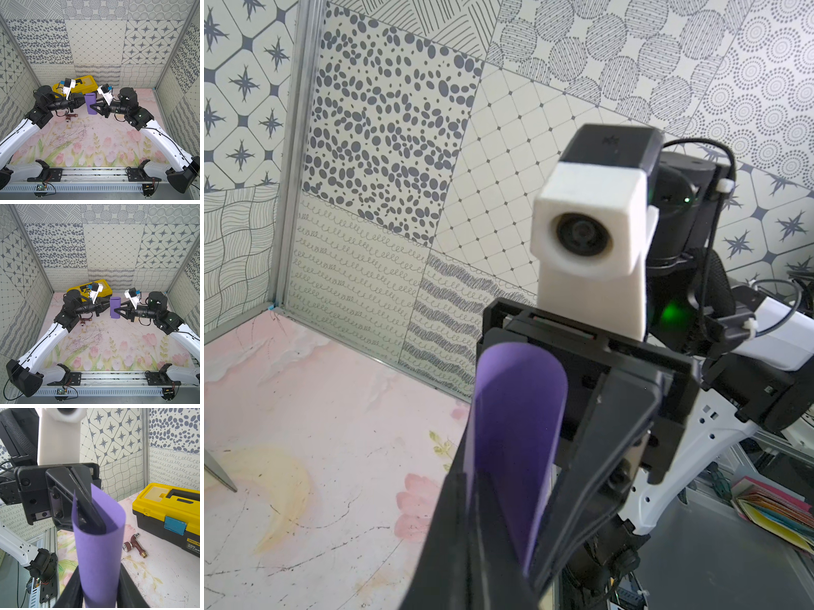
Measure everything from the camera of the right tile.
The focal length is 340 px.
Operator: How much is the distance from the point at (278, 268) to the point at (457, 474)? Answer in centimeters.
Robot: Approximately 88.5 cm.
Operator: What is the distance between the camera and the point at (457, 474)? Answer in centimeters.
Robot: Approximately 9.1 cm.
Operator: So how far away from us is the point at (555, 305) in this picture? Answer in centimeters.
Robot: Approximately 17.6 cm.
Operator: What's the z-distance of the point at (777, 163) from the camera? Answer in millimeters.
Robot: Approximately 626 mm.
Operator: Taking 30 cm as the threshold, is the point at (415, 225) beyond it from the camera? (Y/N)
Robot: Y.
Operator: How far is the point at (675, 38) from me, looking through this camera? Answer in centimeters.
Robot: Approximately 57.2 cm.
